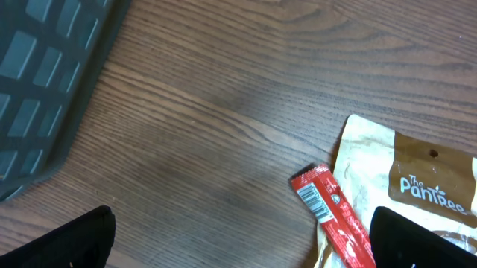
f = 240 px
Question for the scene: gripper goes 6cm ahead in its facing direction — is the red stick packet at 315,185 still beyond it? Yes.
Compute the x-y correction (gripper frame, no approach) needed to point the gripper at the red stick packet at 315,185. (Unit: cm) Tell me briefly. The gripper should go 6.5cm right and 5.7cm down.
